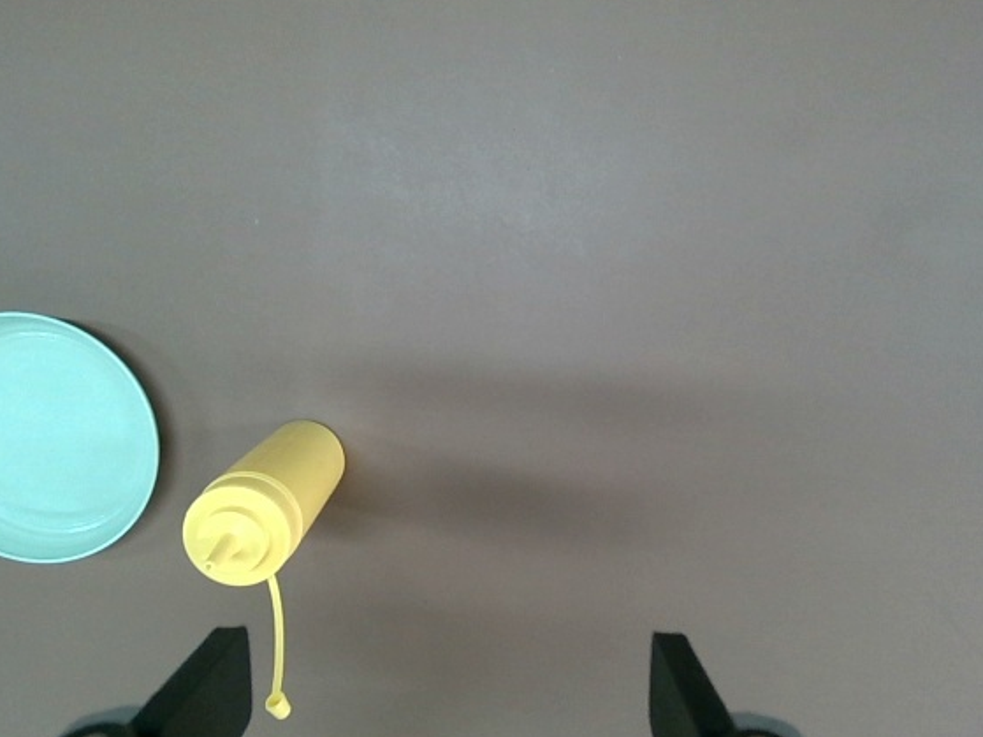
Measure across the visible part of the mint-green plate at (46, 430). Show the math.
Physical size ≈ 19.6 cm
Opposite edges: (46, 317), (46, 561)
Size in pixels = 561 − 317 = 244 px
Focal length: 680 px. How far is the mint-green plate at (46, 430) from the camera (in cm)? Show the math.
Depth = focal length × physical size ÷ size in pixels = 680 × 19.6 ÷ 244 = 54.6 cm
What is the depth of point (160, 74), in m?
0.49
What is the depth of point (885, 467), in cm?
54.6
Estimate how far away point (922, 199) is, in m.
0.51
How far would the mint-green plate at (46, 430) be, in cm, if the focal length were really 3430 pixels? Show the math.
Depth = focal length × physical size ÷ size in pixels = 3430 × 19.6 ÷ 244 = 275.5 cm
